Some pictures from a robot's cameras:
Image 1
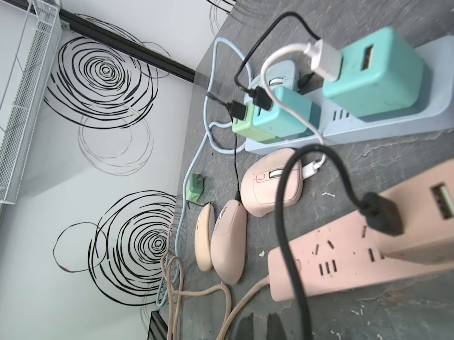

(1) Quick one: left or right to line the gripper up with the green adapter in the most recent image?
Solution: right
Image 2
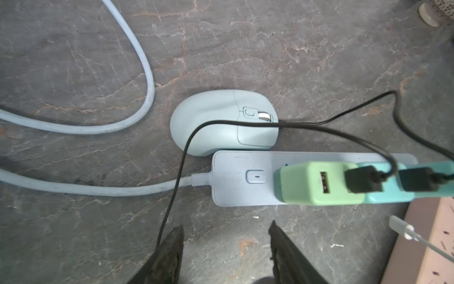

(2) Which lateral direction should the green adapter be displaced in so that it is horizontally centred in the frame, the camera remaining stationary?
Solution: left
